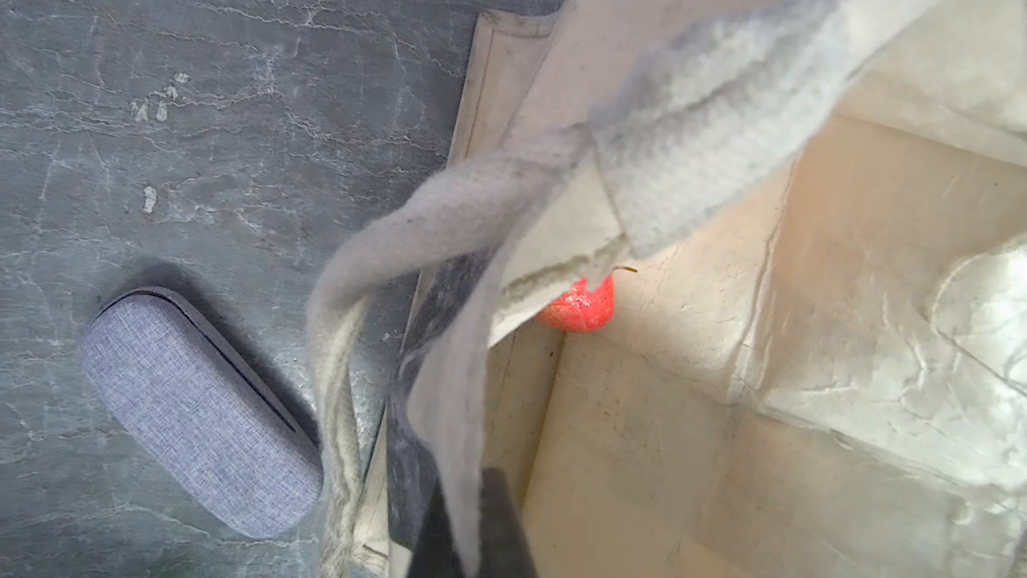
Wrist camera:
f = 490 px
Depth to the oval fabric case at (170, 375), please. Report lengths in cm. Approximately 26.5 centimetres.
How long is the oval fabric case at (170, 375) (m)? My estimate is 0.158 metres.
